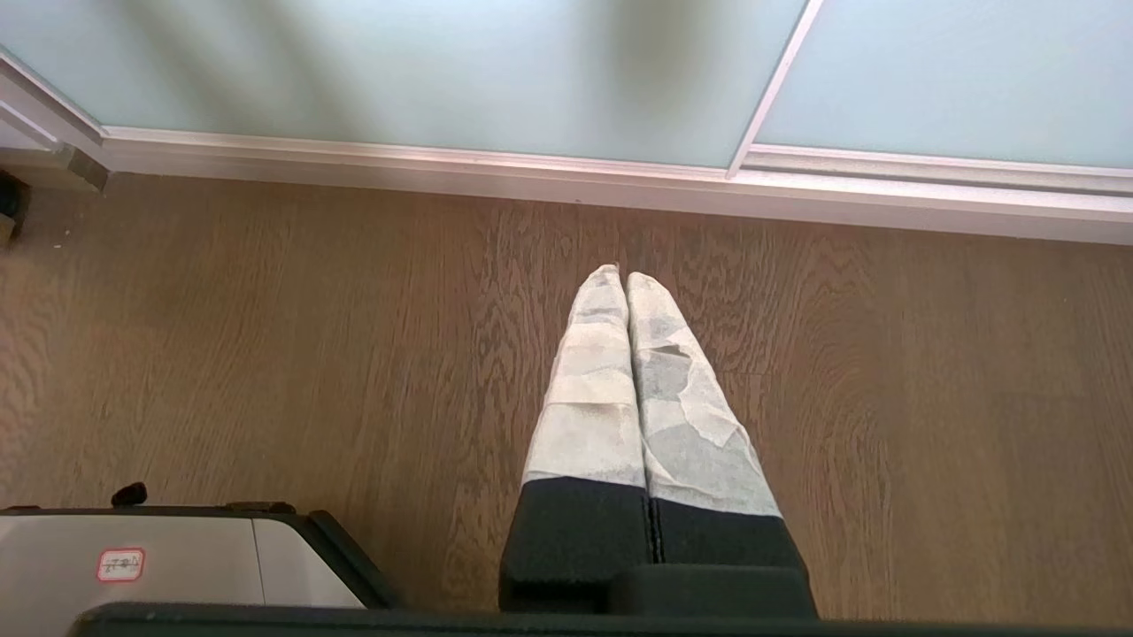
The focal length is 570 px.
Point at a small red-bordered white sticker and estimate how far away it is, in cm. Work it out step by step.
Pixel: (119, 560)
Opposite edges: (98, 564), (143, 564)
Span in pixels = 143 − 98 = 45 px
Physical span ≈ 3.2 cm
Depth = focal length × physical span ÷ span in pixels = 570 × 3.2 ÷ 45 = 40.5 cm
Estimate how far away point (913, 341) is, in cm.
73.4
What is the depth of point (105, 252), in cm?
74.5
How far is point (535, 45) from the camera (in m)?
0.529
